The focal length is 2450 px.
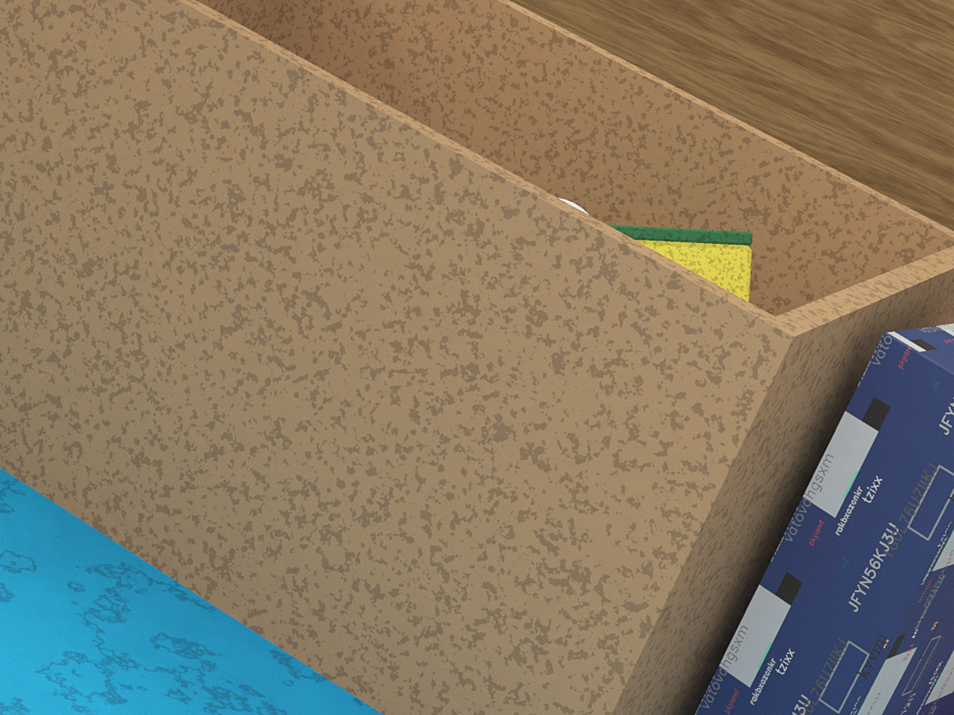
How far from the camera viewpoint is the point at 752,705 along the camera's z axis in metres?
1.011

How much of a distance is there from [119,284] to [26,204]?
0.055m

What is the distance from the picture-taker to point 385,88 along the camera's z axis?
1265 millimetres

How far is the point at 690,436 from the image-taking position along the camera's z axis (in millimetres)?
909

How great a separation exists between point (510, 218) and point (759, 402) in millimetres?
118

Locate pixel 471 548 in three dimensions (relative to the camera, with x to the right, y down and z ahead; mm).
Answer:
(-2, 75, 955)

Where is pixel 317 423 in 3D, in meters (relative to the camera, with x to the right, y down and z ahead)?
(-0.064, 0.026, 0.977)

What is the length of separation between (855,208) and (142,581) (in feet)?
1.286

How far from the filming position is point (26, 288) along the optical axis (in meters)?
1.028

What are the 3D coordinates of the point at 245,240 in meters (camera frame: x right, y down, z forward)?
(-0.093, -0.047, 0.979)

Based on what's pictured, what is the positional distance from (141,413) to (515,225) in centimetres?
19.0

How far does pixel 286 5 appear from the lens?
50.51 inches

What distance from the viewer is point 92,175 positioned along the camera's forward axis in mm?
1006

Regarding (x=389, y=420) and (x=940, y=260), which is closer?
(x=389, y=420)

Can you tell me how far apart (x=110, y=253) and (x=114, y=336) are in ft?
0.113

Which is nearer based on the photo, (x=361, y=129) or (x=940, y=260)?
(x=361, y=129)

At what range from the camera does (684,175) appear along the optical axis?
120.1cm

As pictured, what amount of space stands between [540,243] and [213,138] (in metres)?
0.147

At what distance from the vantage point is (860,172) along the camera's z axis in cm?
446.8

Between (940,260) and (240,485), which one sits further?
(940,260)

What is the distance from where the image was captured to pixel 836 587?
0.986m
